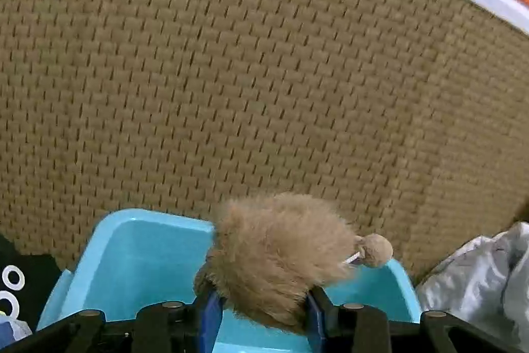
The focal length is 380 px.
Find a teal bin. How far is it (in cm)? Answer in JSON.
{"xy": [142, 259], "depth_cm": 30.8}
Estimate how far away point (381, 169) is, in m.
0.397
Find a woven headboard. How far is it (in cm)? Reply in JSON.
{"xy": [113, 57], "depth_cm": 30.8}
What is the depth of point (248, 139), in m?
0.363
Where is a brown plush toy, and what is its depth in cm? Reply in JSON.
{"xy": [280, 245], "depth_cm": 13.0}
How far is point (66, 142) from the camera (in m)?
0.337
